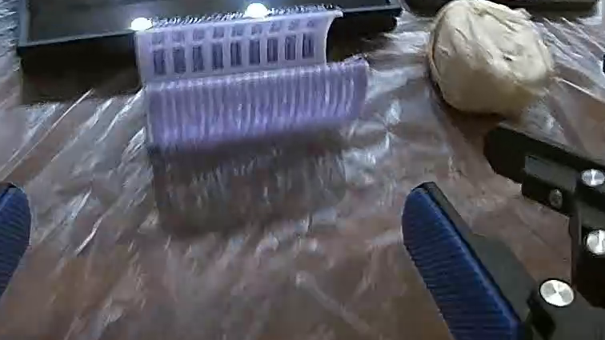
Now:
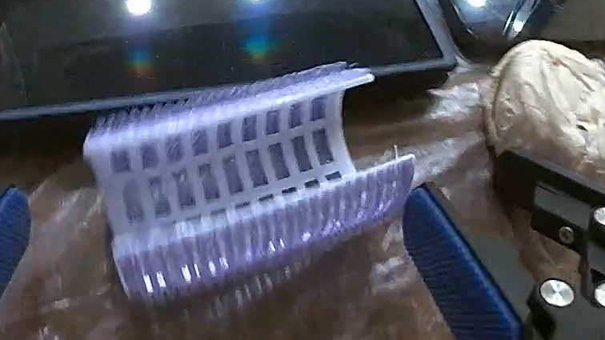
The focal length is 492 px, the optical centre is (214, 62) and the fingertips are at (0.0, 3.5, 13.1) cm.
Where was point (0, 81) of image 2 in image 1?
[55, 21]
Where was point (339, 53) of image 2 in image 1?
[313, 1]
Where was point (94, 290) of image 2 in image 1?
[123, 167]
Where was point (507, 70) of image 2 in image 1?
[442, 21]
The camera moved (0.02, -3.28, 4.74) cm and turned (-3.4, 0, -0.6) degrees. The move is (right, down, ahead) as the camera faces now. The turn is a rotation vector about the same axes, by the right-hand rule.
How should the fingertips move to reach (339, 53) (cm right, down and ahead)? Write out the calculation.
Match in image 1: (313, 1)
Lens distortion: small
Without the rotation = (313, 1) rotated by (3.4, 0, 0.6) degrees = (315, -28)
Parallax in y = -28 − 53 = -81 px
Pixels from centre = -28 − 62 = -90 px
Depth = (focal length × move down − pixels from centre × move ahead) / parallax = (492 × (-3.28) − (-90) × 4.74) / (-81) = (-1613.76 − (-426.6)) / (-81) = -1187.16 / (-81) = 14.7 cm
Right of the camera = (x − centre x) × depth / focal length = (339 − 214) × 14.7 / 492 = 3.7 cm
Down from the camera = (y − centre y) × depth / focal length = (53 − 62) × 14.7 / 492 = -0.3 cm
Offset = (right, down, depth) − fingertips = (3.7, -0.3, 14.7) − (0.0, 3.5, 13.1) = (3.7, -3.8, 1.6) cm
Would the fingertips close on that exact spot? no
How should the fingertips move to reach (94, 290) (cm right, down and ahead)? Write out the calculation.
Match in image 1: (123, 167)
Lens distortion: too large to triangulate
Estimated depth ≈ 11.2 cm
Right of the camera ≈ -3.0 cm
Down from the camera ≈ 5.8 cm
Offset = (right, down, depth) − fingertips = (-3.0, 5.8, 11.2) − (0.0, 3.5, 13.1) = (-3.0, 2.3, -1.9) cm
Would the fingertips close on that exact spot? maybe
